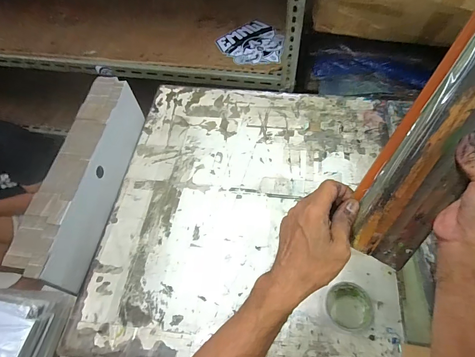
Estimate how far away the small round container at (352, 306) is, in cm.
58.9
